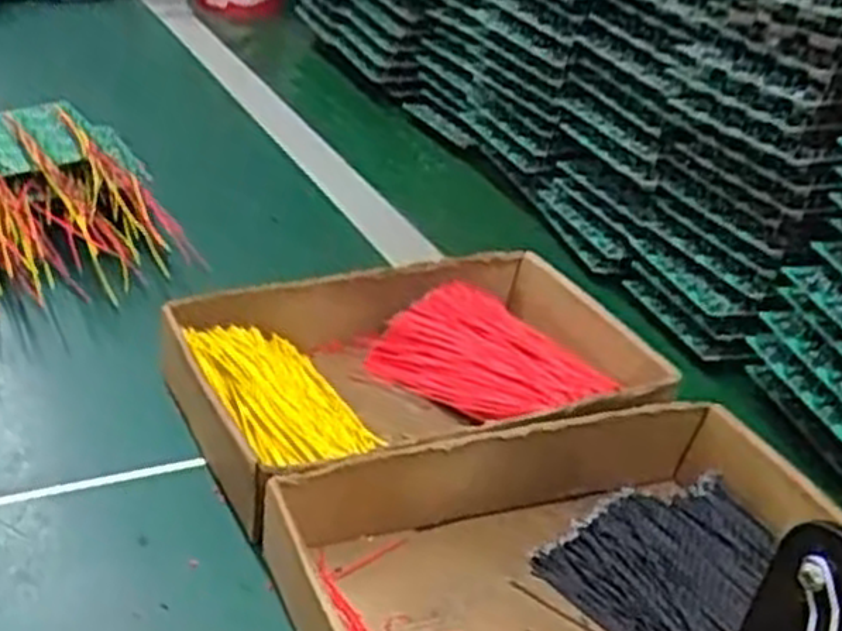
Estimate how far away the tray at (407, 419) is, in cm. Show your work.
Edges: (193, 439), (595, 299)
True size ≈ 22.1 cm
Size in pixels = sqrt((595 - 193)^2 + (439 - 299)^2) = 426 px
Focal length ≈ 1020 px
Depth = focal length * true size / size in pixels = 1020 * 22.1 / 426 = 52.9 cm
